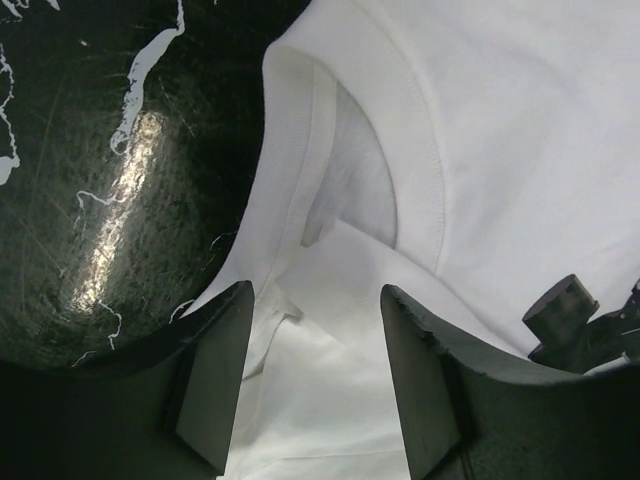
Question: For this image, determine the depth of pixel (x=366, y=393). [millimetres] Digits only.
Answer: 198

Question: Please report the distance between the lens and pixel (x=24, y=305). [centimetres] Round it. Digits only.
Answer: 15

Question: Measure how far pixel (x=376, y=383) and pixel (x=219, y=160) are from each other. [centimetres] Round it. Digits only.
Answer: 13

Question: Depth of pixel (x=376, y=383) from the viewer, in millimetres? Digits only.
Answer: 198

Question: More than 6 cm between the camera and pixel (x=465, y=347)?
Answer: Yes

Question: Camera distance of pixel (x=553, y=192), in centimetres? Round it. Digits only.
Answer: 18

